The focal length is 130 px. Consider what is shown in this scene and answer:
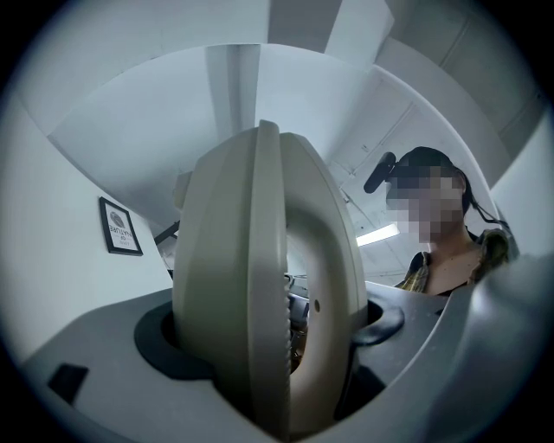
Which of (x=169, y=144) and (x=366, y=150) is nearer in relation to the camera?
(x=169, y=144)

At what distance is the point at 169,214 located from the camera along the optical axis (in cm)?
82.3

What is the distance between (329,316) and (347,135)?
2.112 meters

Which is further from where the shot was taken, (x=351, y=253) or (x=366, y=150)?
(x=366, y=150)

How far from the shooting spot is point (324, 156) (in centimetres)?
163.0

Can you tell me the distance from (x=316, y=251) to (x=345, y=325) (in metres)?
0.050

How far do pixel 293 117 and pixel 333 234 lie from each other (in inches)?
36.21

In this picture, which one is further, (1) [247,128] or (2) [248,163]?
(1) [247,128]

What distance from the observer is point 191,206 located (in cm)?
7.1

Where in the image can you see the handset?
(251, 285)

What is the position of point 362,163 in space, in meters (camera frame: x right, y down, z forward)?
(1.220, -0.796, 1.577)

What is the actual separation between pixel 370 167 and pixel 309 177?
2059 mm

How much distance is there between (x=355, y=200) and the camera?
2.007 meters

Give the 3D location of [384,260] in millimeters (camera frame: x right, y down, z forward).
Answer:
(2299, 871, 2237)

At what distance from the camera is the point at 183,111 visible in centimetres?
40.7

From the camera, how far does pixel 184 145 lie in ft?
1.815

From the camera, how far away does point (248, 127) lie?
2.067 feet

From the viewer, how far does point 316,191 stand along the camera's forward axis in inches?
3.08
